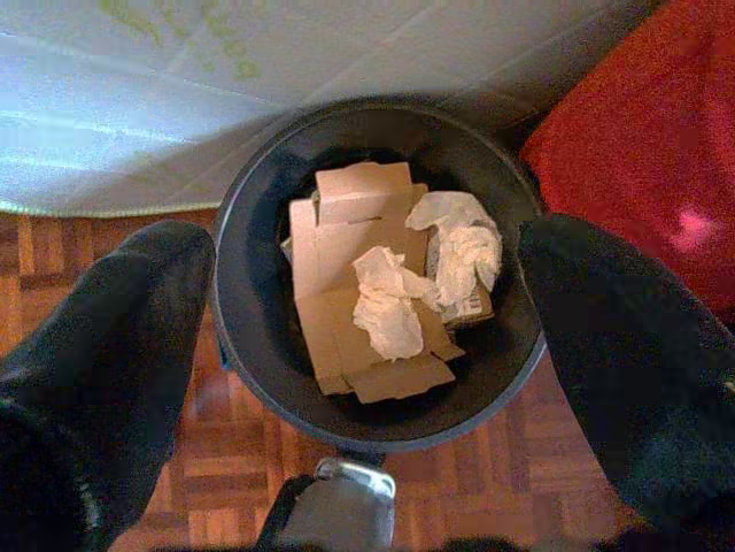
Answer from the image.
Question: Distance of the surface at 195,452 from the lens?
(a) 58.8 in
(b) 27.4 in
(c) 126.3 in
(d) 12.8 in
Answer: b

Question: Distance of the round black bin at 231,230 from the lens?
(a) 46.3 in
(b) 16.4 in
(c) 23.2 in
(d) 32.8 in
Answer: b

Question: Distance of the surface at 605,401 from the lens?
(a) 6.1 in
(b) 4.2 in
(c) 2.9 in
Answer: c

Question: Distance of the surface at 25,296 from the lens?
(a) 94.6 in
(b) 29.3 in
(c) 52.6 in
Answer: b

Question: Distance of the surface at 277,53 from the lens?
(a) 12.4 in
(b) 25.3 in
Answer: a

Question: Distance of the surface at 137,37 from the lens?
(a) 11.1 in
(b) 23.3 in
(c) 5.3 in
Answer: a

